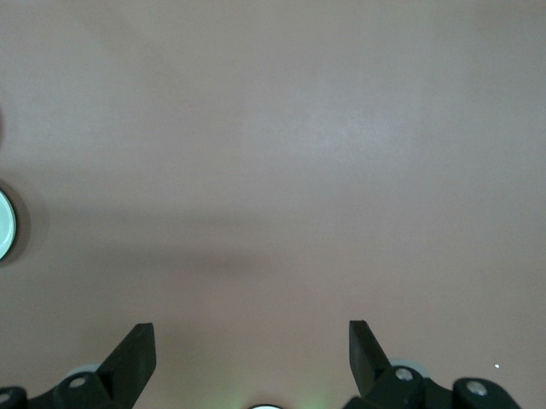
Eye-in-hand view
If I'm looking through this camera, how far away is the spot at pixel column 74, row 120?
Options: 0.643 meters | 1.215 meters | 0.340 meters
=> 0.643 meters
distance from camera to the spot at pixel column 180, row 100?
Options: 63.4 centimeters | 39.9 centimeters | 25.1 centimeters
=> 63.4 centimeters
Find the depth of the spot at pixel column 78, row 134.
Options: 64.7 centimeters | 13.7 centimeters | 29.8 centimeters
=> 64.7 centimeters
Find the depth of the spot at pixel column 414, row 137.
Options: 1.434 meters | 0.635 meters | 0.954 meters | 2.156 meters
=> 0.635 meters
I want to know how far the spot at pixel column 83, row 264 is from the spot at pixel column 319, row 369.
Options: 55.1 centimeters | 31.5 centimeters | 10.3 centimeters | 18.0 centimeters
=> 55.1 centimeters
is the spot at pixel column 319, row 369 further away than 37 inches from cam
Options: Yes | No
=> No
